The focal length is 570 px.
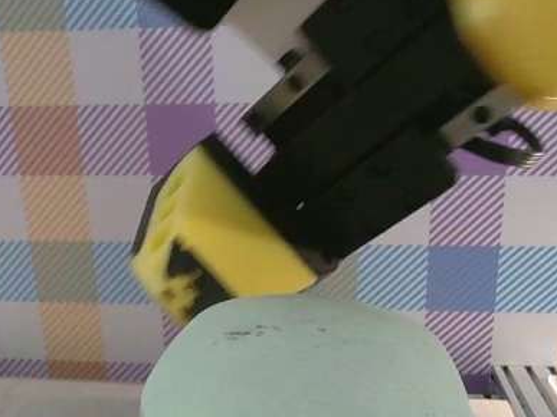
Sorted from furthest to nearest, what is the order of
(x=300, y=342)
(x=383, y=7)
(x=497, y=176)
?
(x=497, y=176), (x=383, y=7), (x=300, y=342)

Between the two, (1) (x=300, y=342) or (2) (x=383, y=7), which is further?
(2) (x=383, y=7)

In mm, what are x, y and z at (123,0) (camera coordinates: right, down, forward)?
(-182, -244, 688)

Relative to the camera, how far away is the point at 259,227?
176 millimetres

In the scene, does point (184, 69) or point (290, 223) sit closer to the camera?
point (290, 223)

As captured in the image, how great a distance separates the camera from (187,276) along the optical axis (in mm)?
144

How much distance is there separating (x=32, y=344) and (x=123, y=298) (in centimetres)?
15.9

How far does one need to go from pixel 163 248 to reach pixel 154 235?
1.2 centimetres

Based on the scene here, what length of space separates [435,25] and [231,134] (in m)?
0.557

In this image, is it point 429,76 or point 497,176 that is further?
point 497,176

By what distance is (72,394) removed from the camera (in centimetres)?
67.9

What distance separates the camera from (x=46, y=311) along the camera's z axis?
2.586ft

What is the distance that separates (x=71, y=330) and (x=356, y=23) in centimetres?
73.3

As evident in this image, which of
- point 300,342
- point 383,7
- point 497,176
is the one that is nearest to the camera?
point 300,342

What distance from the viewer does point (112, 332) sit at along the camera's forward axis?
78.3cm

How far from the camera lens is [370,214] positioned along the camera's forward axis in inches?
7.41

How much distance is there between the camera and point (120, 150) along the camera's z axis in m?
0.727

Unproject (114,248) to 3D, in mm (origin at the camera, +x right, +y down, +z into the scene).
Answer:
(-215, 53, 749)

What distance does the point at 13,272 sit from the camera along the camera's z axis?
78.2 cm

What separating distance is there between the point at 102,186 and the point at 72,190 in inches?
1.65

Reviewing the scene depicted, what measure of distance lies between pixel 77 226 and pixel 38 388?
21.1 cm

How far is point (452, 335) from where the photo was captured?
71.7 centimetres

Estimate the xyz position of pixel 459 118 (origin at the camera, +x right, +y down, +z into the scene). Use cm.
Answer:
(5.5, -2.7, 17.2)
